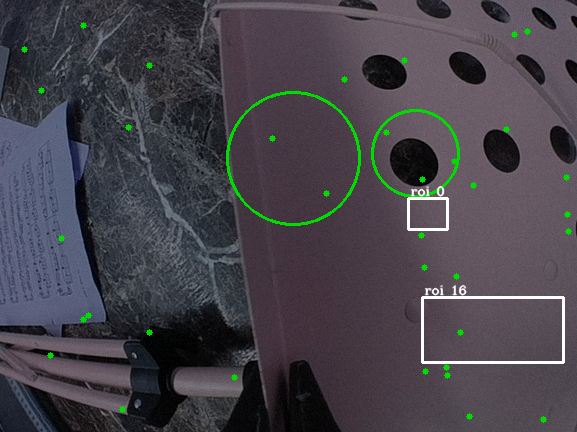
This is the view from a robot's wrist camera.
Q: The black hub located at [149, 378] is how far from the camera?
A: approximately 15.7 centimetres
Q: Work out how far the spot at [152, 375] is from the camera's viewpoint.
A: approximately 15.8 centimetres
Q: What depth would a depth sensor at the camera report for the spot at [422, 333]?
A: approximately 9.5 centimetres
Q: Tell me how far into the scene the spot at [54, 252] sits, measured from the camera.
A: approximately 24.5 centimetres
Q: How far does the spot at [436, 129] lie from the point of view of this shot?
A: approximately 10.7 centimetres
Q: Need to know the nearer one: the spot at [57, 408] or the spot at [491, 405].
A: the spot at [491, 405]
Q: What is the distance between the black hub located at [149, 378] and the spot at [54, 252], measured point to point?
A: approximately 17.7 centimetres
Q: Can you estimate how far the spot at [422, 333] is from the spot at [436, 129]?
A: approximately 7.6 centimetres
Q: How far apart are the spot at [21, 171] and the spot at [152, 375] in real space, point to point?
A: approximately 28.6 centimetres
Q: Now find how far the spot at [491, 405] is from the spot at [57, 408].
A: approximately 44.6 centimetres
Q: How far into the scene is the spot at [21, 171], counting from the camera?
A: approximately 26.6 centimetres
